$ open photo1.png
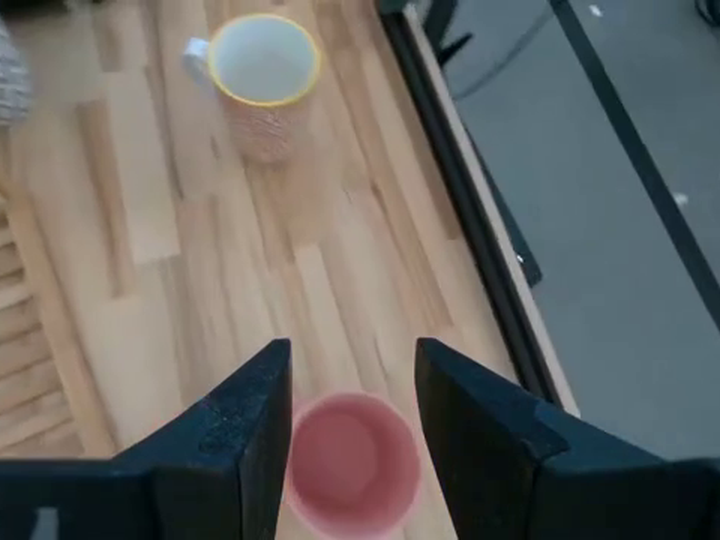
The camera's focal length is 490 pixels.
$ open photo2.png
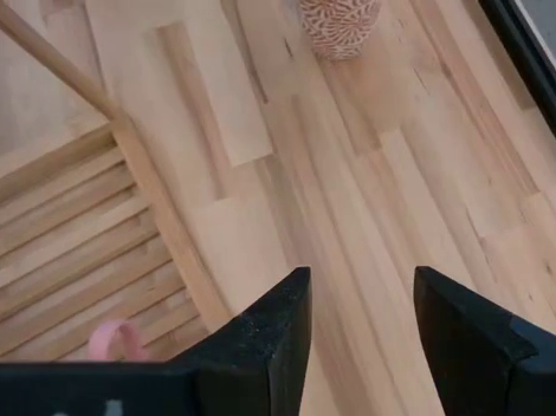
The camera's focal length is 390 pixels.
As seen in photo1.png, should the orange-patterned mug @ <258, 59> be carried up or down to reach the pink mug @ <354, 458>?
down

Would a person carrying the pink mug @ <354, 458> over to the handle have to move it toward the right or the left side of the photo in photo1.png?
left

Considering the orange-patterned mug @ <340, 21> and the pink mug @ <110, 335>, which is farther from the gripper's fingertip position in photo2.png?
orange-patterned mug

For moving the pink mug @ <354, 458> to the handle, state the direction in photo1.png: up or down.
up

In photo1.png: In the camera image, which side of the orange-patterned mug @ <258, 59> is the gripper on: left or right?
right

